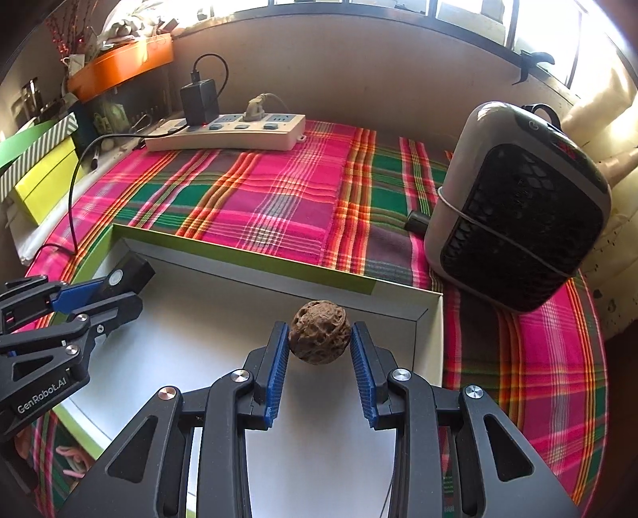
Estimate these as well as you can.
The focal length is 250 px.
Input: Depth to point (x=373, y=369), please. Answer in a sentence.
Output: Point (x=373, y=369) lies at roughly 7.8cm from the camera.
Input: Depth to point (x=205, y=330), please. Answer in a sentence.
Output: Point (x=205, y=330) lies at roughly 13.8cm from the camera.
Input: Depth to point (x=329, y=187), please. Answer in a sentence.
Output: Point (x=329, y=187) lies at roughly 22.9cm from the camera.
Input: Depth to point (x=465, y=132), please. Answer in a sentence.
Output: Point (x=465, y=132) lies at roughly 10.3cm from the camera.
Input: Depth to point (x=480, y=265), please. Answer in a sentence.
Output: Point (x=480, y=265) lies at roughly 13.2cm from the camera.
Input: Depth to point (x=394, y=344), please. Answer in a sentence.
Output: Point (x=394, y=344) lies at roughly 13.5cm from the camera.
